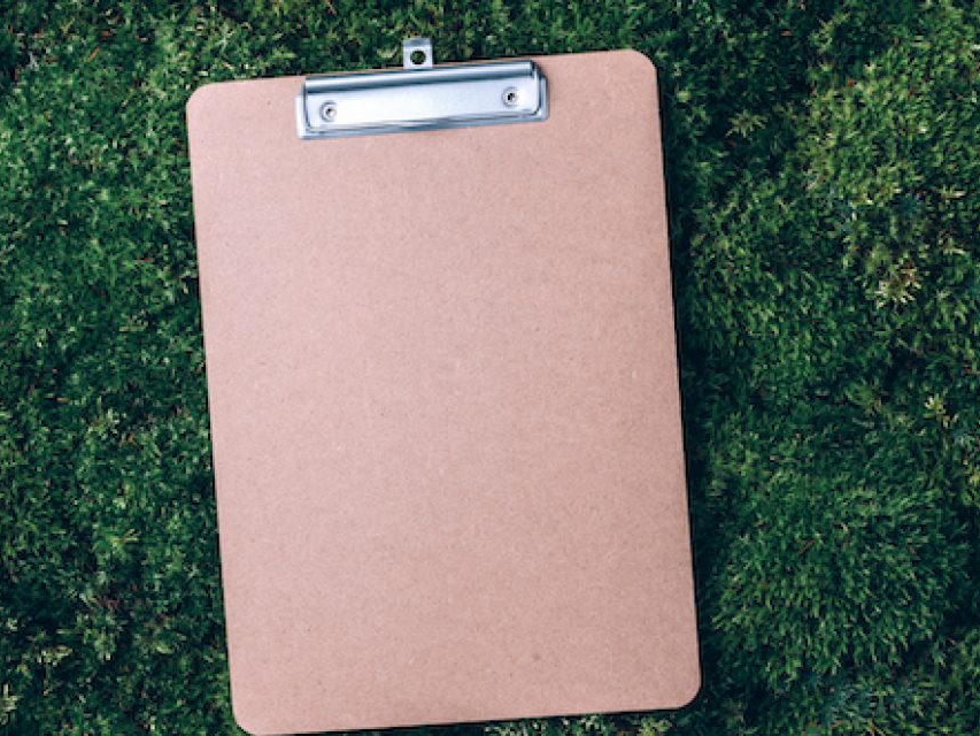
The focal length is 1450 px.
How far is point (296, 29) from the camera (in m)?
0.719
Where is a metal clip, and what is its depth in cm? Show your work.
Position in the image: (421, 97)
Opposite edges: (295, 107), (543, 85)
Size in the image = sqrt((543 - 295)^2 + (107 - 85)^2) = 249 px
Real size ≈ 11.9 cm
Distance = focal length * real size / size in the image = 1450 * 11.9 / 249 = 69.3 cm
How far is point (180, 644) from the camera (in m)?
0.725
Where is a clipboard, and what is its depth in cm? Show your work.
Position in the image: (444, 391)
Opposite edges: (417, 39), (470, 717)
Size in the image = sqrt((470 - 417)^2 + (717 - 39)^2) = 680 px
Real size ≈ 32.8 cm
Distance = focal length * real size / size in the image = 1450 * 32.8 / 680 = 69.9 cm
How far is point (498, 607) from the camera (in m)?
0.700
